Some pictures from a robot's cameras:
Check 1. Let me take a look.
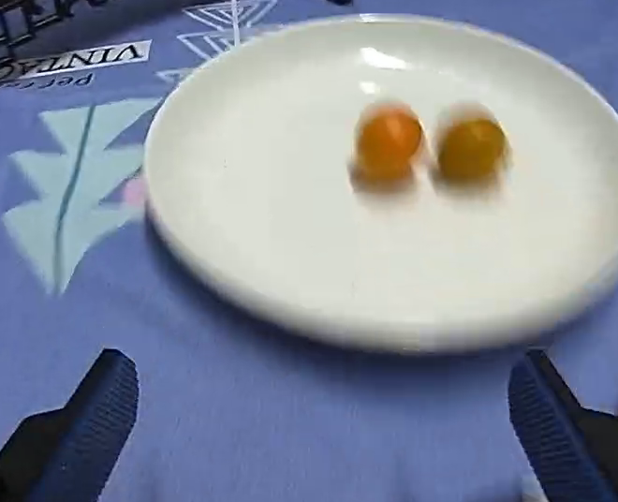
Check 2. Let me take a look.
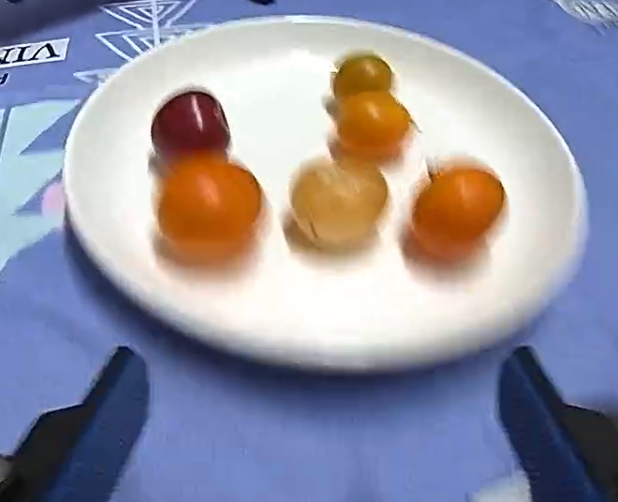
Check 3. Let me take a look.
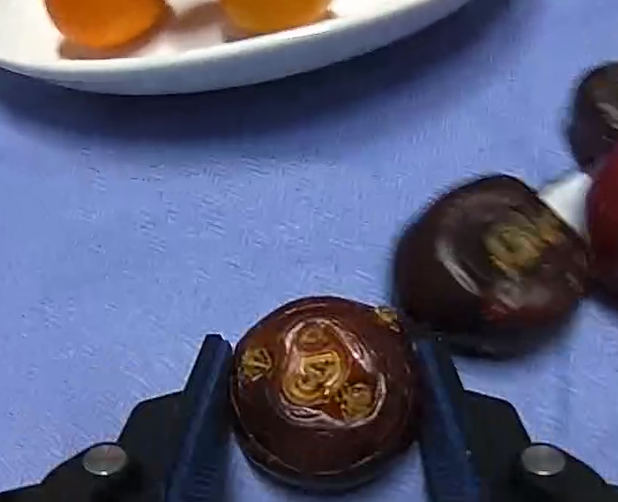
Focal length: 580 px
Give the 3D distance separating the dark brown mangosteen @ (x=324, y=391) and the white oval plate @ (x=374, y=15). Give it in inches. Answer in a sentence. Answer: The straight-line distance between the dark brown mangosteen @ (x=324, y=391) and the white oval plate @ (x=374, y=15) is 3.8 inches.
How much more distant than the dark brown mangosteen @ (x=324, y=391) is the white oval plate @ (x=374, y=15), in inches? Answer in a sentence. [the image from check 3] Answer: With the dark brown mangosteen @ (x=324, y=391) set to zero depth, the white oval plate @ (x=374, y=15) sits at 1.3 inches.
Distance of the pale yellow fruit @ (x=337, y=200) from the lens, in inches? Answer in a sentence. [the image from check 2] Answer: Measured from the camera, the pale yellow fruit @ (x=337, y=200) is 9.5 inches away.
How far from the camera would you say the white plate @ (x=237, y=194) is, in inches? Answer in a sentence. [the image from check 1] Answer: The camera is separated from the white plate @ (x=237, y=194) by 11.5 inches.
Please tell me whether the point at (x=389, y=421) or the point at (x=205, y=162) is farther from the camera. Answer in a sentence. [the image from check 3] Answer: Looking at the point at (x=389, y=421) and the point at (x=205, y=162), the one further back is the point at (x=205, y=162).
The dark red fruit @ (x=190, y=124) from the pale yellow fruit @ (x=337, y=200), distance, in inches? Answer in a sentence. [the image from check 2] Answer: The pale yellow fruit @ (x=337, y=200) lies at a distance from the dark red fruit @ (x=190, y=124) of about 3.3 inches.
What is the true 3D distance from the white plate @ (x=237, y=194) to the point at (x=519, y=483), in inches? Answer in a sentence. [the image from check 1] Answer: Measured in 3D, the distance from the white plate @ (x=237, y=194) to the point at (x=519, y=483) is 7.5 inches.
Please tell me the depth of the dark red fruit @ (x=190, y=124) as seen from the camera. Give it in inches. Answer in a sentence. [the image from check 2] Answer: From the lens, the dark red fruit @ (x=190, y=124) is about 10.5 inches away.
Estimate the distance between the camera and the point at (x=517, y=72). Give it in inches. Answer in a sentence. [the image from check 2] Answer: The z-distance from the camera to the point at (x=517, y=72) is 16.1 inches.
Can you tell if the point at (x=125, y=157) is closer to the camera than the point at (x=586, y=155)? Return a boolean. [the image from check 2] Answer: True
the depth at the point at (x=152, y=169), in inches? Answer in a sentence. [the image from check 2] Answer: The distance from the camera to the point at (x=152, y=169) is 11.2 inches.
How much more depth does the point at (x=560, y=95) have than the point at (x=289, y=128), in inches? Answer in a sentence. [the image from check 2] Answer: Depth-wise, the point at (x=560, y=95) exceeds the point at (x=289, y=128) by 2.6 inches.
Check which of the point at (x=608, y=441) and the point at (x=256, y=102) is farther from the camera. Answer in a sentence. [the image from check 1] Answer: Of the point at (x=608, y=441) and the point at (x=256, y=102), the one sitting further away is the point at (x=256, y=102).
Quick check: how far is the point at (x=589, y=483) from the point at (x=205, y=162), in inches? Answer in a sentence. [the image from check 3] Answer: Going straight from the point at (x=589, y=483) to the point at (x=205, y=162) covers 5.3 inches.
